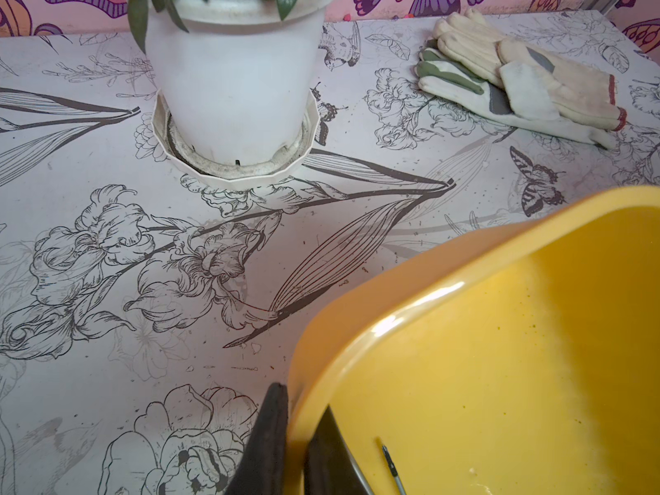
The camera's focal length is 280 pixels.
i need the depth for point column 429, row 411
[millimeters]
About 146 millimeters

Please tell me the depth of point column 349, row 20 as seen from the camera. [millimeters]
About 421 millimeters

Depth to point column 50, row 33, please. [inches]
About 12.2 inches

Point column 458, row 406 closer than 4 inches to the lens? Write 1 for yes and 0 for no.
0

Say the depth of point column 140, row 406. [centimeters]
About 17.5 centimeters

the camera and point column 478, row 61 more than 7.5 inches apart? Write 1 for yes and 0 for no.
1

